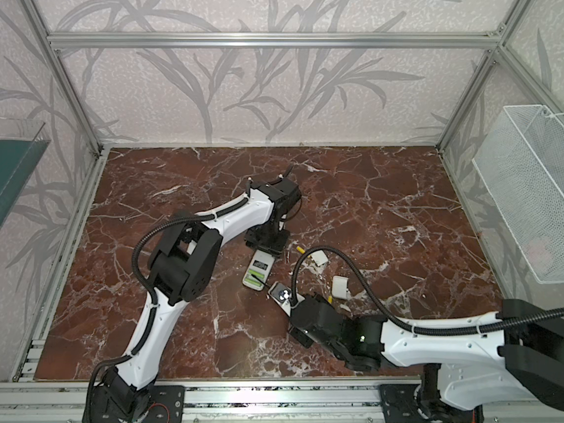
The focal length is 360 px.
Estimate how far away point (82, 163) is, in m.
1.224
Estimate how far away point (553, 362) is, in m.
0.432
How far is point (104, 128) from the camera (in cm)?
123.2
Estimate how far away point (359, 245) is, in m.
1.009
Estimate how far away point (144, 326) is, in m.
0.618
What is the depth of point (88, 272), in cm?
95.7
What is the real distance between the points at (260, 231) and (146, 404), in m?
0.408
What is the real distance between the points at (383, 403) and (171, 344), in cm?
47.5
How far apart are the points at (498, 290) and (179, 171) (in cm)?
95.1
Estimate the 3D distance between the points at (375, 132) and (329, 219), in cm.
39.8
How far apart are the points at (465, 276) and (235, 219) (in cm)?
68.5
